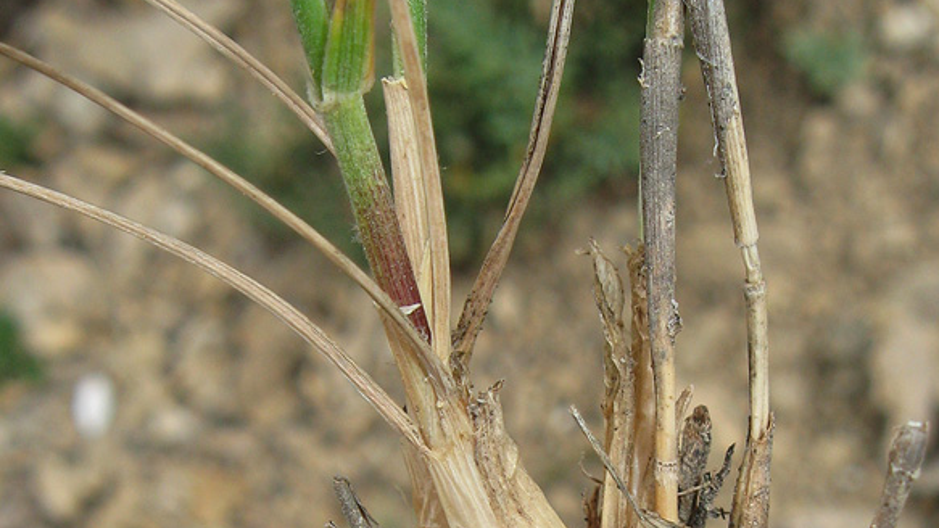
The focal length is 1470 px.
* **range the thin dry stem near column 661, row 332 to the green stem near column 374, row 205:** 2.3 centimetres
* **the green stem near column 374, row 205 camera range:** 10.1 centimetres
